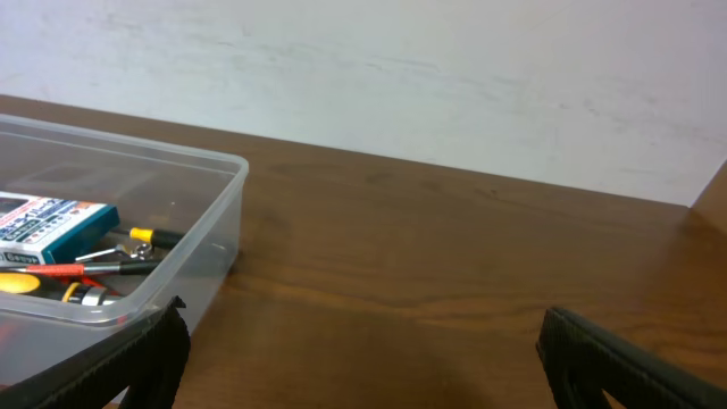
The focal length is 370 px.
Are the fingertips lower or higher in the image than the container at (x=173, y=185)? lower
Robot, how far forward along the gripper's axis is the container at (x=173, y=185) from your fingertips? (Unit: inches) 9.5
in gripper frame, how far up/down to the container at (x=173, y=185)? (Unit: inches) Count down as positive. 2.2
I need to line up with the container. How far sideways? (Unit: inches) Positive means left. 6.9
